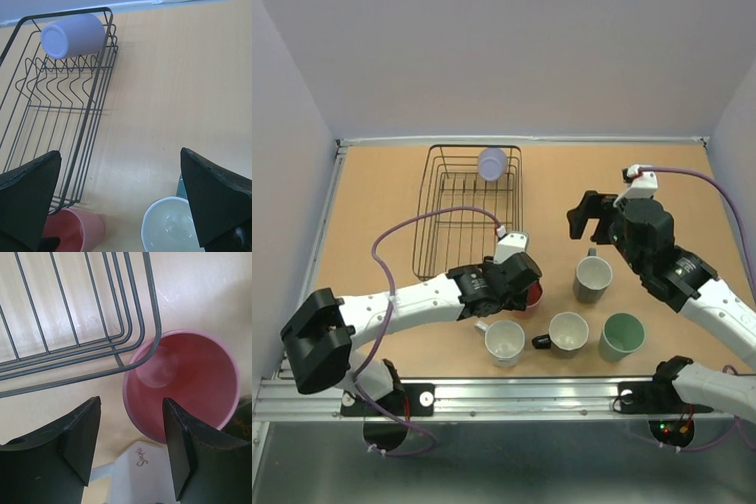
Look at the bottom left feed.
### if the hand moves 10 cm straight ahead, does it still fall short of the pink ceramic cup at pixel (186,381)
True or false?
False.

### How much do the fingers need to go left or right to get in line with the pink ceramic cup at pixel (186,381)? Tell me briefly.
5.3 cm to the right, roughly.

